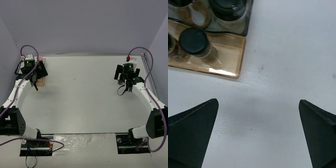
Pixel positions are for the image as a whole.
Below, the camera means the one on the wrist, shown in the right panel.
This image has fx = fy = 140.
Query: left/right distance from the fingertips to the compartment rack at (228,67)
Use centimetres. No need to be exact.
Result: left 7cm
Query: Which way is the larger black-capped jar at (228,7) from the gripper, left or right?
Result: left
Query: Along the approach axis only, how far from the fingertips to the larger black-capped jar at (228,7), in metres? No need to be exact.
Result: 0.14m
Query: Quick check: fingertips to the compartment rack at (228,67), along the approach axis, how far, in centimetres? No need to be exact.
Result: 15cm
